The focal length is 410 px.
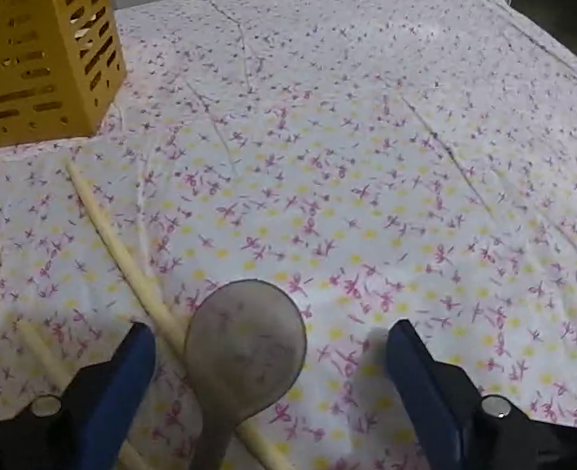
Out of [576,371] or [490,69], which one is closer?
[576,371]

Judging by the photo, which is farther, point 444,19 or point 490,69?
point 444,19

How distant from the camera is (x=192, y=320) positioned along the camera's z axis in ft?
0.412

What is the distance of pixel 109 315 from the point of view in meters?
0.134

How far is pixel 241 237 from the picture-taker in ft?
0.508

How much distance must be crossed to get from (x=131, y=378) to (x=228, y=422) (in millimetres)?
33

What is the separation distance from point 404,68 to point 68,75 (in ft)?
0.651

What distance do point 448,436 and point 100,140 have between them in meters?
0.205

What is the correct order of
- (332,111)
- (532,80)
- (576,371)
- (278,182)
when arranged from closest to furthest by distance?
(576,371) < (278,182) < (332,111) < (532,80)

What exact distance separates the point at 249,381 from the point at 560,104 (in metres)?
0.261

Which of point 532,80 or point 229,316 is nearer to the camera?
point 229,316

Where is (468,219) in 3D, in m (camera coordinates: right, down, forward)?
(0.076, -0.006, 0.160)

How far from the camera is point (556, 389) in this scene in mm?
111

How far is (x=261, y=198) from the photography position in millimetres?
168

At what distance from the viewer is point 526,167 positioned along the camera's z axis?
179mm

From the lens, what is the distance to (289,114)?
0.204 m

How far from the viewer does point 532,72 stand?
24.5 centimetres

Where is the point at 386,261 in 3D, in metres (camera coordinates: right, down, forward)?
(0.037, 0.010, 0.148)

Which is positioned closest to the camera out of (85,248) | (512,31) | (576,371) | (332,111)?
(576,371)

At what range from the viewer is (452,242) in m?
0.153

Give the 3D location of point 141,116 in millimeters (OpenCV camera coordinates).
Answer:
(-81, -65, 208)

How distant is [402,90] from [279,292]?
0.152 metres

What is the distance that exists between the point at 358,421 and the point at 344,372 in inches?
0.66
